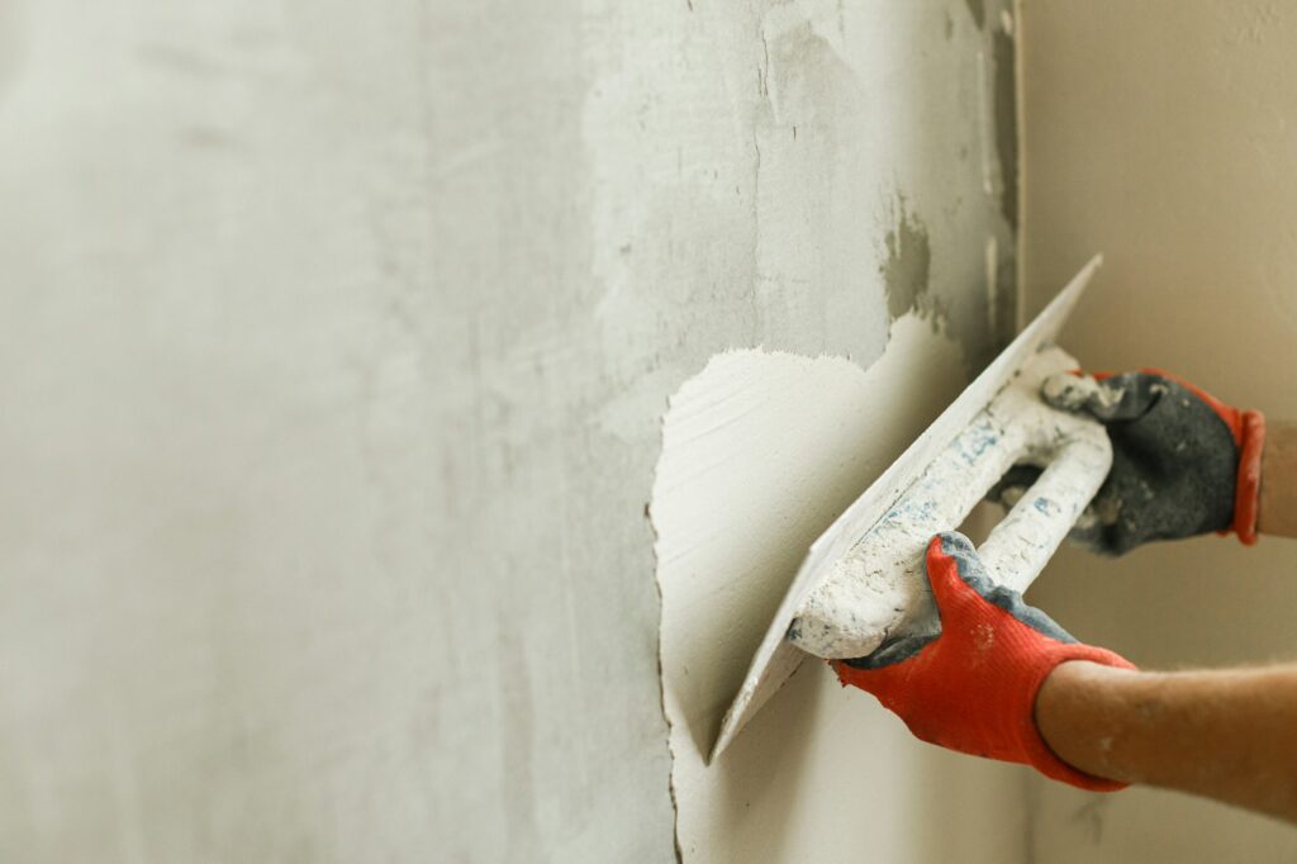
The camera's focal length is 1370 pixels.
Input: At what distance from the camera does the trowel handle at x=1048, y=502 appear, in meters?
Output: 0.731 m
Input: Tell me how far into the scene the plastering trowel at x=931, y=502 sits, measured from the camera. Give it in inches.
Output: 26.8 in
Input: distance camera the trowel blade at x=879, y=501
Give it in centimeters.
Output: 63.2 cm
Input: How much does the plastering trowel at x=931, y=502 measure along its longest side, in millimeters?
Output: 315 mm
